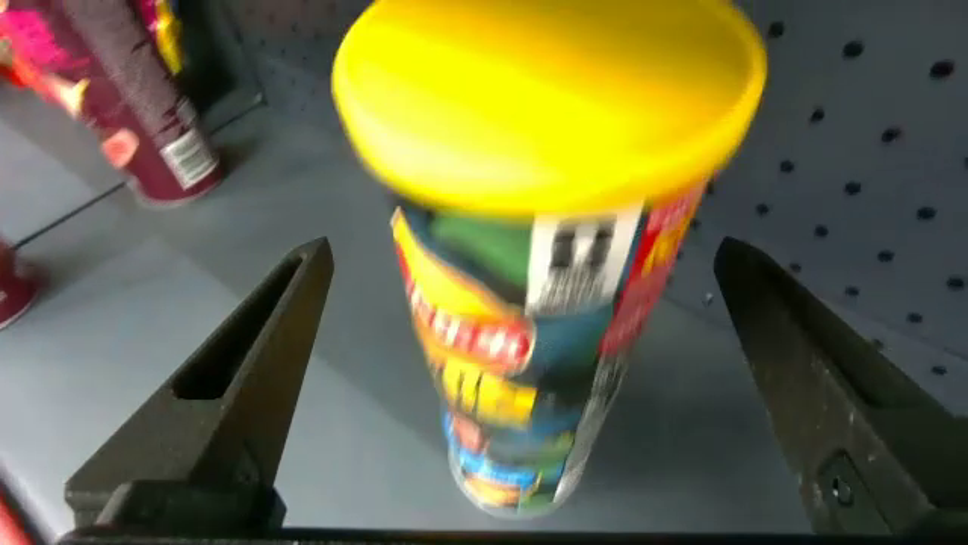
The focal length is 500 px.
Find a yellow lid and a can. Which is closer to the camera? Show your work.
Yellow lid: at (530, 106), depth ≈ 6.6 cm
Can: at (88, 62), depth ≈ 26.6 cm
Comparison: 6.6 < 26.6
Closer: yellow lid
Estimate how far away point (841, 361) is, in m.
0.083
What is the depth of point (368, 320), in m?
0.288
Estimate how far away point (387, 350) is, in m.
0.276
